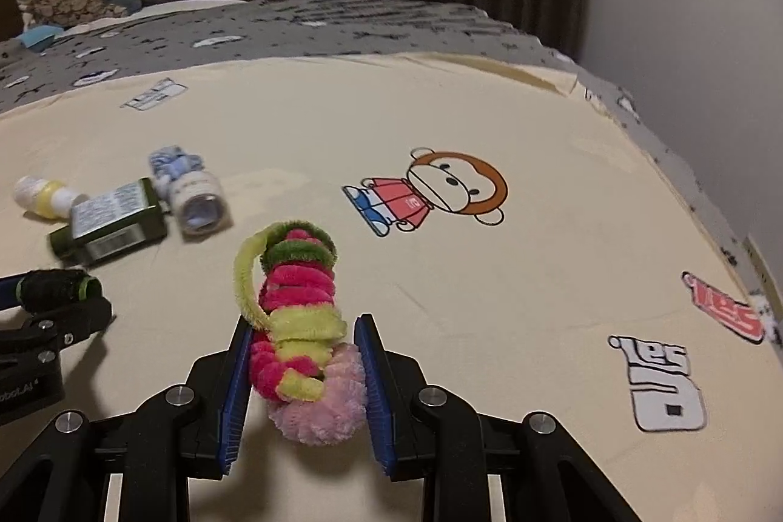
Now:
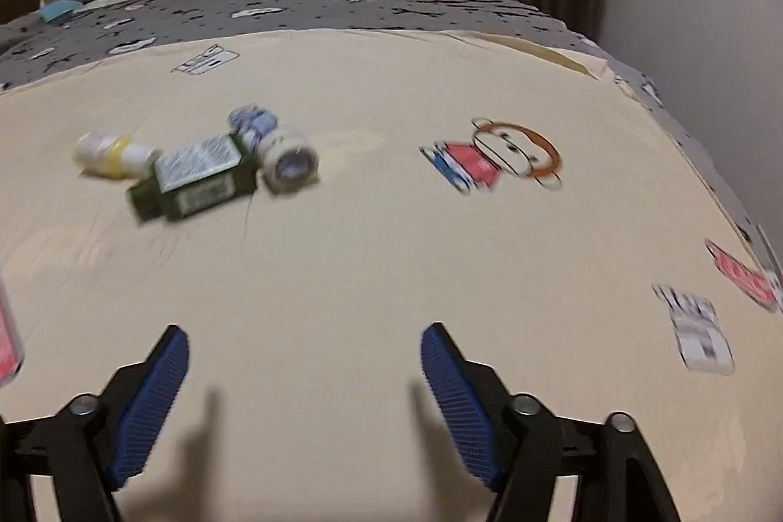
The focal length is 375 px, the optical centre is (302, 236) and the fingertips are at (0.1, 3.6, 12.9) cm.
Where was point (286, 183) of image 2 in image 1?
[194, 230]
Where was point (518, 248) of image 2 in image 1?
[436, 301]
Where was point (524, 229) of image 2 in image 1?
[447, 277]
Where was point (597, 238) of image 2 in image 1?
[542, 283]
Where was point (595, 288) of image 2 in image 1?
[531, 347]
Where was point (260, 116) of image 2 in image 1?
[178, 159]
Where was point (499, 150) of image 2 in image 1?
[435, 183]
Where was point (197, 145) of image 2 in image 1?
[111, 192]
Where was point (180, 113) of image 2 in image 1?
[117, 153]
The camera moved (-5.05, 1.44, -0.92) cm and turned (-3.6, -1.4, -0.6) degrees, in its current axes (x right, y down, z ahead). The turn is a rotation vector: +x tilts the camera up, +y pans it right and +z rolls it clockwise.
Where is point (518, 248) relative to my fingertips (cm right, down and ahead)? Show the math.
Same point in image 1: (436, 301)
Lens distortion: too large to triangulate
Estimated depth ~ 18.6 cm
Right of the camera ~ 12.2 cm
Down from the camera ~ 0.7 cm
Offset = (right, down, depth) - fingertips = (12.2, 0.7, 18.6) - (0.1, 3.6, 12.9) = (12.1, -2.9, 5.7) cm
Between the fingers? no
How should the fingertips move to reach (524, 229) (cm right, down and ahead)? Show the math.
Same point in image 1: (447, 277)
Lens distortion: too large to triangulate
Estimated depth ~ 19.5 cm
Right of the camera ~ 13.2 cm
Down from the camera ~ -0.4 cm
Offset = (right, down, depth) - fingertips = (13.2, -0.4, 19.5) - (0.1, 3.6, 12.9) = (13.1, -4.0, 6.6) cm
Between the fingers? no
